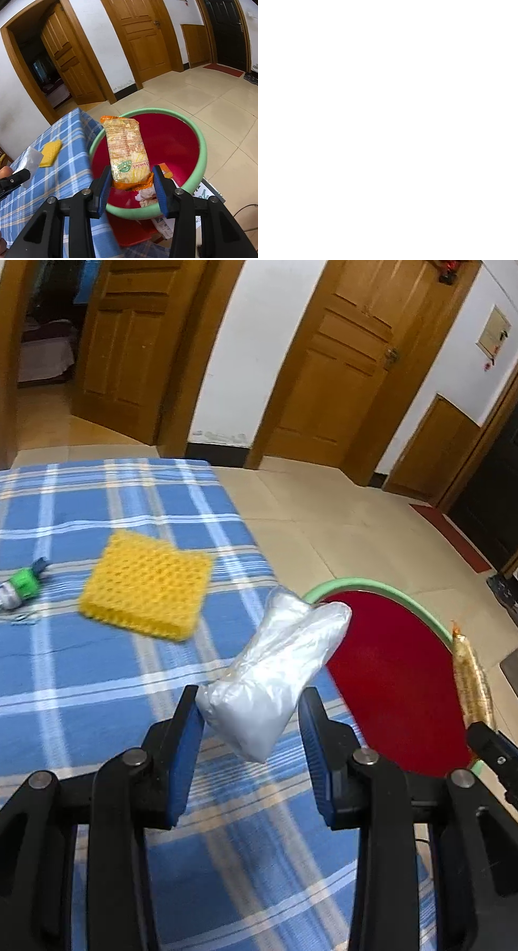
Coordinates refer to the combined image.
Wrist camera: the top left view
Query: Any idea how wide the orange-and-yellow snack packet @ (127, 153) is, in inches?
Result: about 1.5 inches
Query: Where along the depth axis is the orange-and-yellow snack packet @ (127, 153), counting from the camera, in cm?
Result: about 12.5 centimeters
